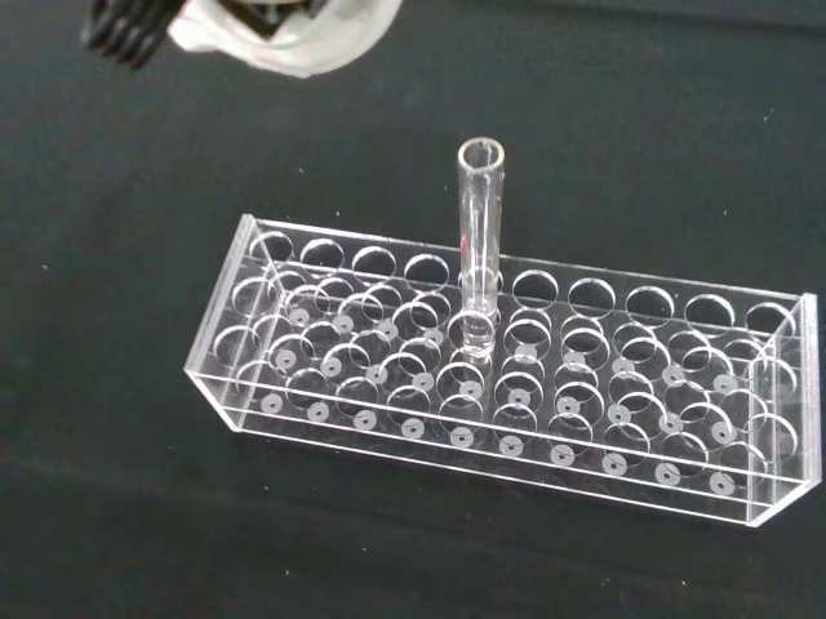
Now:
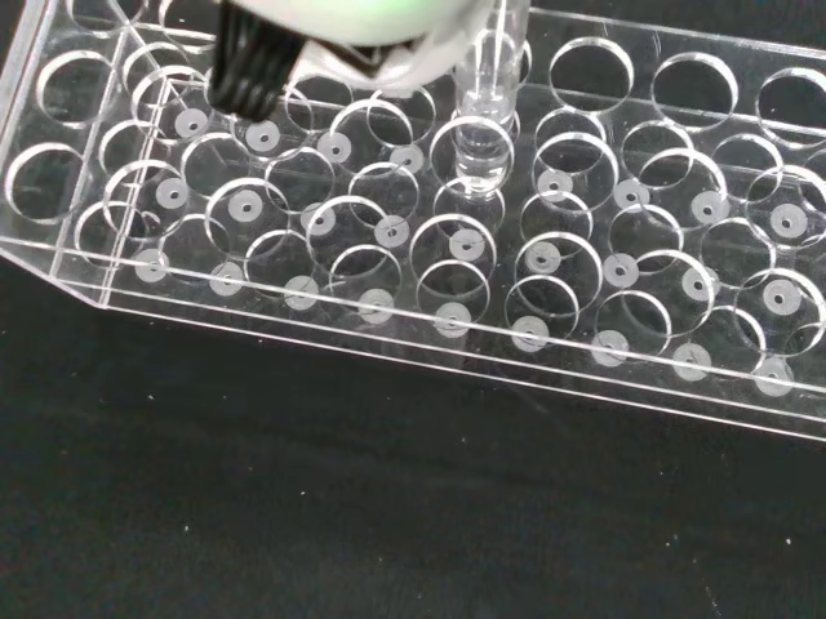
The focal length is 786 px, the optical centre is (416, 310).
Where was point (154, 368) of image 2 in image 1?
[269, 468]
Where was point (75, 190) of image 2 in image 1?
[239, 352]
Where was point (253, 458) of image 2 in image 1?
[332, 526]
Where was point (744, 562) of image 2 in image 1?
[654, 597]
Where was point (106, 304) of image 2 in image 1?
[241, 427]
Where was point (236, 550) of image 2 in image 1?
[320, 586]
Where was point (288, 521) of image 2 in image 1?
[354, 568]
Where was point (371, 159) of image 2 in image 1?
[410, 337]
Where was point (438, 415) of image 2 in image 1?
[452, 499]
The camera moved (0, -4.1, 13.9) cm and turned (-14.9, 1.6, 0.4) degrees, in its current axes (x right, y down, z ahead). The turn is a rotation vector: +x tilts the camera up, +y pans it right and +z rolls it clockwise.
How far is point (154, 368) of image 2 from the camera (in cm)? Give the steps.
Same point in image 1: (269, 468)
Lens distortion: small
With the camera's turn undone = (269, 468) rotated by (14.9, -1.6, -0.4) degrees = (249, 263)
Shift in y = 263 - 368 = -105 px
Pixels from centre = 263 - 310 = -47 px
Depth = (focal length * move down - pixels from centre * move ahead) / shift = (786 * (-4.1) - (-47) * 13.9) / (-105) = (-3222.6 - (-653.3)) / (-105) = -2569.3 / (-105) = 24.5 cm
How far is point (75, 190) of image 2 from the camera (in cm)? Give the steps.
Same point in image 1: (239, 352)
Lens distortion: small
With the camera's turn undone = (239, 352) rotated by (14.9, -1.6, -0.4) degrees = (211, 146)
Shift in x = 211 - 75 = 136 px
Pixels from centre = 211 - 416 = -205 px
Depth = (focal length * move right - pixels from centre * move ahead) / shift = (786 * 0 - (-205) * 13.9) / 136 = (0 - (-2849.5)) / 136 = 2849.5 / 136 = 21.0 cm
